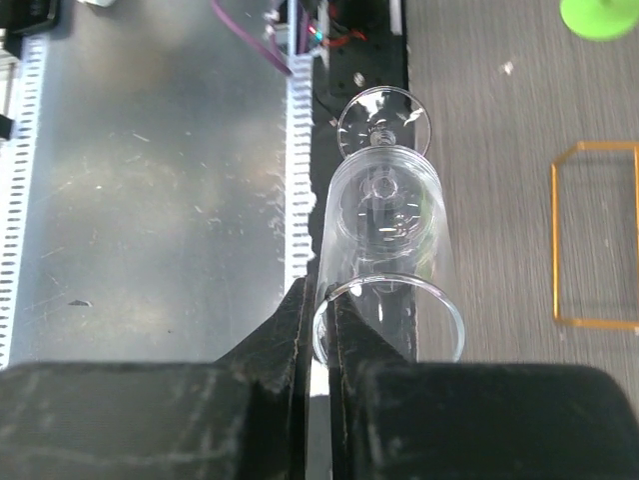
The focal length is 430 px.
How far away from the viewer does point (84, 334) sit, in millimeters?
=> Somewhere near 490 mm.
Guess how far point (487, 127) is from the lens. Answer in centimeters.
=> It's 42.9 cm away.
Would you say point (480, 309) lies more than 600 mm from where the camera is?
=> nope
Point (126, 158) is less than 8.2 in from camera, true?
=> nope
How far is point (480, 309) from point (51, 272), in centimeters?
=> About 48.4 cm, straight-line.
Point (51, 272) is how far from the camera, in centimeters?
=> I'd estimate 51.5 cm.
